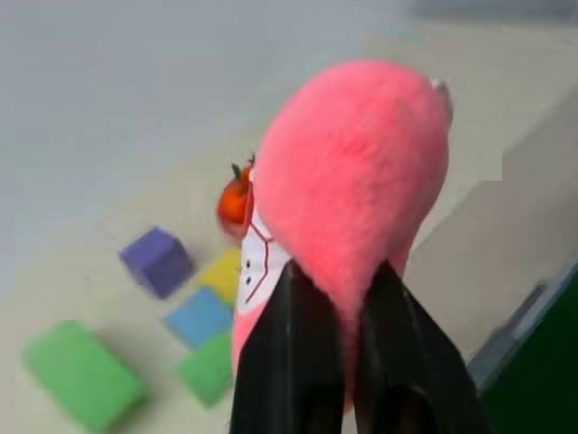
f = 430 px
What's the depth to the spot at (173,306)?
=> 0.405 m
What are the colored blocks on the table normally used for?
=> Playing and building
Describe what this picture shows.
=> A black gripper holds a fuzzy pink and white object above a pale surface with several colored blocks and a red, tomato-like item on it.
